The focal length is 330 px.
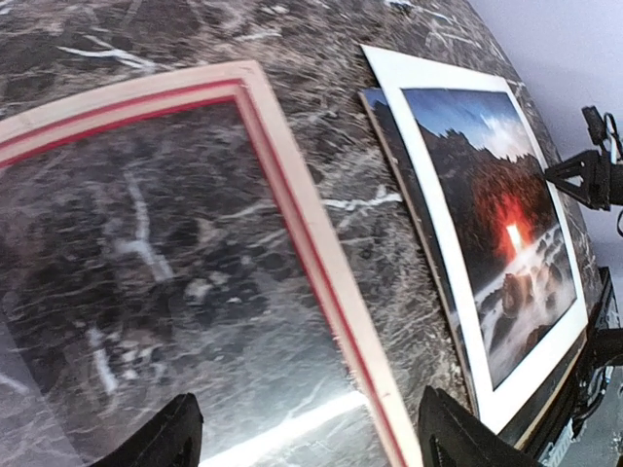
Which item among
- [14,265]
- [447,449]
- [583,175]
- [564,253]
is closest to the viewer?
[447,449]

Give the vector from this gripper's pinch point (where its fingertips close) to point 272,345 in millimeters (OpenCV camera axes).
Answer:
(-21, 13, 102)

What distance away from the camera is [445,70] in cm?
34.4

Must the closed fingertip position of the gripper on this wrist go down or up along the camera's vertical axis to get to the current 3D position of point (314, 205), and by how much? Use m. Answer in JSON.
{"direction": "up", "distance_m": 0.074}

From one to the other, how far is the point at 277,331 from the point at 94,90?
0.199 m

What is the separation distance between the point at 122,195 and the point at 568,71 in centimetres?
70.3

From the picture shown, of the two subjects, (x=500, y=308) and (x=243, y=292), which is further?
(x=500, y=308)

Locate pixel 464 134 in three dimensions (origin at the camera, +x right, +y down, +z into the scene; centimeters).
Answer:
(17.3, -10.7, 32.0)

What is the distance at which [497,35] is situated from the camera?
1.672ft

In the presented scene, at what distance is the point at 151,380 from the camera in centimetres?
16.1

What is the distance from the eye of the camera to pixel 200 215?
19.4 cm

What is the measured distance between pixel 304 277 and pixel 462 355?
160 mm

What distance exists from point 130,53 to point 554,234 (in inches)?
20.40

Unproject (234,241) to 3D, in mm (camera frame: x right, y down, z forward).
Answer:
(-42, 4, 199)

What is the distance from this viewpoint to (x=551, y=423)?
0.305 meters

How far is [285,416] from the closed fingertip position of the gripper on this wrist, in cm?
11.2

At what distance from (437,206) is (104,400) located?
0.930ft

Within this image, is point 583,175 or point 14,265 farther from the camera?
point 583,175

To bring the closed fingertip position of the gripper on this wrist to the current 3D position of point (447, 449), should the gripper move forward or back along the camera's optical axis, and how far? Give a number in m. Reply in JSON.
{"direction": "back", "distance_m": 0.021}

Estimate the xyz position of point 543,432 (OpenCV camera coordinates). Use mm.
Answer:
(305, 251, 295)

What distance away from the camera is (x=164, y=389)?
0.163 meters

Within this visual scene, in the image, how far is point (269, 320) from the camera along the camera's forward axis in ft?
0.648

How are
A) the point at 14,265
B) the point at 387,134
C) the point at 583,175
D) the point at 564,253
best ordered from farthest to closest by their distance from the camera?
1. the point at 564,253
2. the point at 583,175
3. the point at 387,134
4. the point at 14,265

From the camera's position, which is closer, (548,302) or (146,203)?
(146,203)

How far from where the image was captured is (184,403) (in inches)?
3.28

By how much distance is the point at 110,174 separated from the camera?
176mm

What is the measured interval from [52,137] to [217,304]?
150 millimetres
